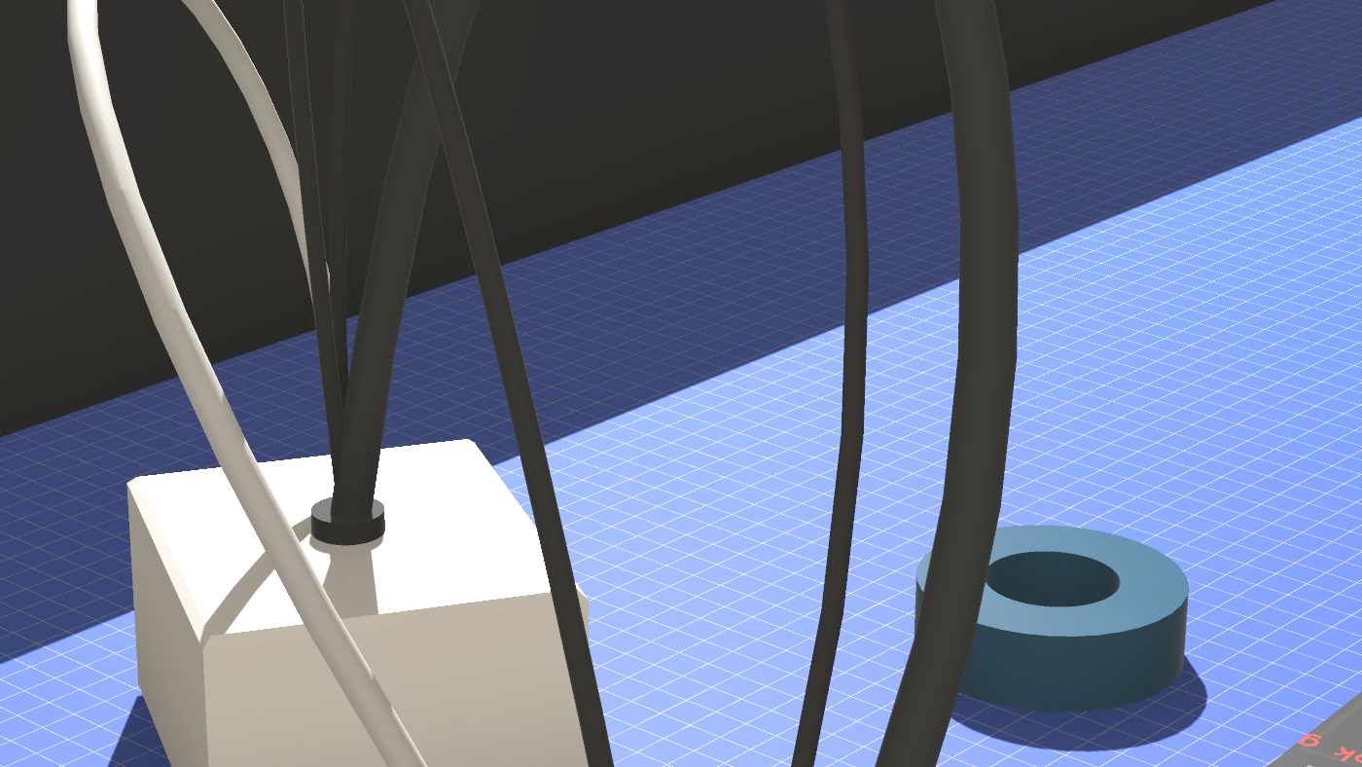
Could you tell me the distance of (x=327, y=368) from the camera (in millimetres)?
697

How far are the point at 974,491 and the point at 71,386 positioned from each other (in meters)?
0.521

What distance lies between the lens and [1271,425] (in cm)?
93.2

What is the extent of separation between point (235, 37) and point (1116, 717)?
250 mm

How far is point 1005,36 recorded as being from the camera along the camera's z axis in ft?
4.196

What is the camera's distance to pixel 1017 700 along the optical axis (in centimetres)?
76.5

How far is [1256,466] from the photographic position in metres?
0.903

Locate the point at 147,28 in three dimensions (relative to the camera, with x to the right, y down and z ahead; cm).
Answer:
(-15.2, -10.1, 95.4)

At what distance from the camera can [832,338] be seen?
0.996m

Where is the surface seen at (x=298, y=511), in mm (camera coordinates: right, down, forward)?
(-84, 28, 732)

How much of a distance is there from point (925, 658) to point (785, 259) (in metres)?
0.574

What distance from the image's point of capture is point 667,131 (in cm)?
114.0

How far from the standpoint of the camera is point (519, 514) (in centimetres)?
73.2

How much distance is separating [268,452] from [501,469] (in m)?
0.065

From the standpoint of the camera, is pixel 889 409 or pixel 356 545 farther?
pixel 889 409

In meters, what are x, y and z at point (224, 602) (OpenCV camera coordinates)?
(-0.094, 0.045, 0.687)

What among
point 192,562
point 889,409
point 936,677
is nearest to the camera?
point 936,677

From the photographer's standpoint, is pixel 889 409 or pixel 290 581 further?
pixel 889 409

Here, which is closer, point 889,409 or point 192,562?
point 192,562

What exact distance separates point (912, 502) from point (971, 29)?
39.3cm

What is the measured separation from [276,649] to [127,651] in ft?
0.411

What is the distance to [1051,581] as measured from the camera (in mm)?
805

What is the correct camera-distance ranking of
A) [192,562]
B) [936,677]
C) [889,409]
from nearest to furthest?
[936,677] < [192,562] < [889,409]
